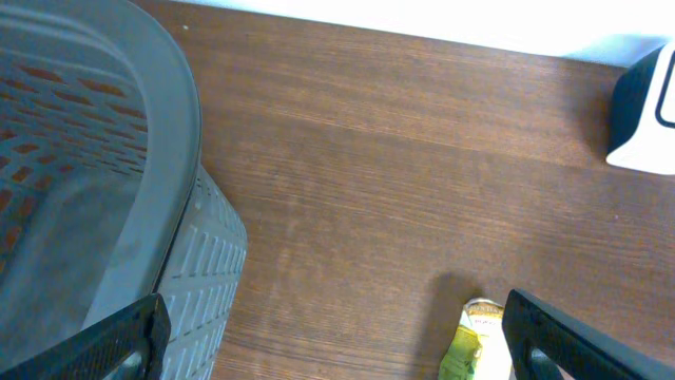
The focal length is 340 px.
The grey perforated plastic basket at pixel (x=158, y=242) left of the gripper? Write 1 for yes and 0 for no. Answer: 1
How far should the fingers shift up or down, in the wrist frame, to be in line with the grey perforated plastic basket at pixel (x=158, y=242) in centimeters? Answer: Up: 0.3 cm
